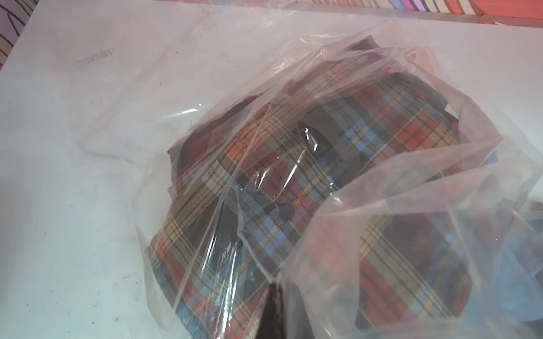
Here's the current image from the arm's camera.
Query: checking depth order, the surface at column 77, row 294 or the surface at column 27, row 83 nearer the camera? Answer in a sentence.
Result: Measured from the camera, the closer of the surface at column 77, row 294 and the surface at column 27, row 83 is the surface at column 77, row 294.
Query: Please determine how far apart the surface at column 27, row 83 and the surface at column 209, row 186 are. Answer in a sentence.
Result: The actual distance between the surface at column 27, row 83 and the surface at column 209, row 186 is close to 38.1 cm.
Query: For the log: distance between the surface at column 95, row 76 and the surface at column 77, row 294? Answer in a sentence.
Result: The real-world distance between the surface at column 95, row 76 and the surface at column 77, row 294 is approximately 27.9 cm.
